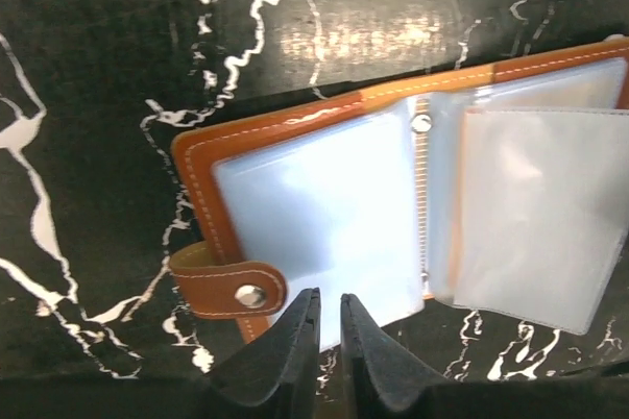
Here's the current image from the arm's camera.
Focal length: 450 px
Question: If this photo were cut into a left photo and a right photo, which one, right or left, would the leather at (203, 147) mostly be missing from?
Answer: Right.

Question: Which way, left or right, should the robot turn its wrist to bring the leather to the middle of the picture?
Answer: Left.

